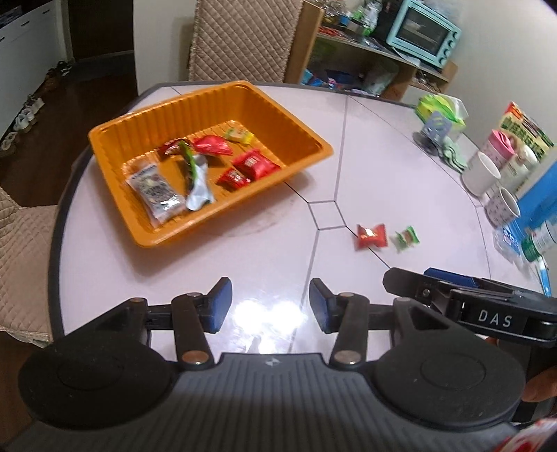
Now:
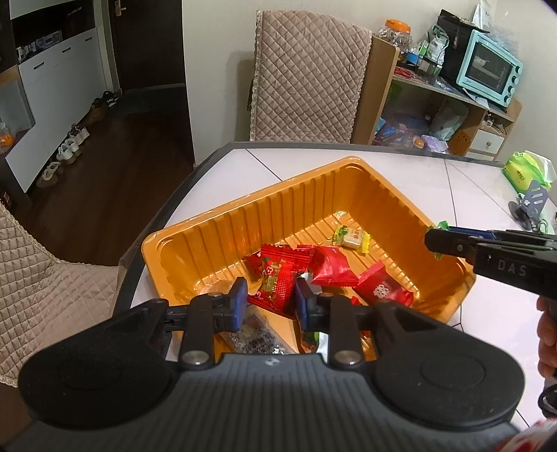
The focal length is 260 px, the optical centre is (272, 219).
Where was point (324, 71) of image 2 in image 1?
[257, 32]
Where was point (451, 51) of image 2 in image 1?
[384, 15]
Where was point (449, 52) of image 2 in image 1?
[382, 16]
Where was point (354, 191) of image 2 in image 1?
[242, 104]
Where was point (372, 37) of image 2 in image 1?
[303, 1]
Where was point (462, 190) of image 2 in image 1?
[359, 117]
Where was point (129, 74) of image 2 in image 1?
[82, 43]
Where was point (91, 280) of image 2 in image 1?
[49, 217]
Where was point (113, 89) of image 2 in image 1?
[67, 59]
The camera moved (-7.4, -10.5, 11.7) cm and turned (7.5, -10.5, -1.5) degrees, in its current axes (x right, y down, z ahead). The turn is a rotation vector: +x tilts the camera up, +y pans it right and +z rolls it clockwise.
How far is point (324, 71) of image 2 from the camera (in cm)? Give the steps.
Same point in image 1: (257, 32)
Lens distortion: too large to triangulate
Estimated depth: about 85.9 cm
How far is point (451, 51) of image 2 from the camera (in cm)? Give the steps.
Same point in image 1: (384, 15)
Lens distortion: too large to triangulate
Estimated depth: about 76.3 cm
